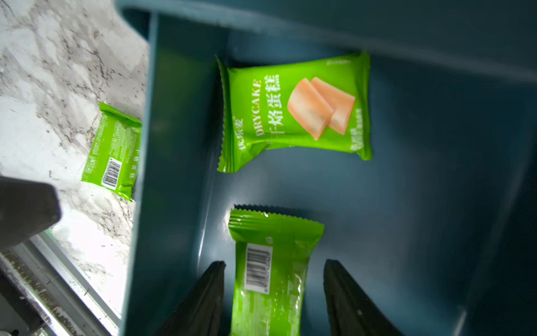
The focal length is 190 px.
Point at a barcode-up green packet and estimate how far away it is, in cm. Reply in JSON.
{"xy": [270, 270], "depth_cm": 10.5}
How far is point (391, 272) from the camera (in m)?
0.112
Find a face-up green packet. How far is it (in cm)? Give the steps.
Pixel: (296, 107)
Edges: (224, 115), (367, 109)
Apparent size = sqrt((367 - 224)^2 + (115 - 109)^2) = 143 px
Real size ≈ 7.2 cm
Depth = focal length * real size / apparent size = 190 * 7.2 / 143 = 9.6 cm
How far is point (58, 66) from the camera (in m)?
0.192
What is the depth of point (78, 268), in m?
0.204
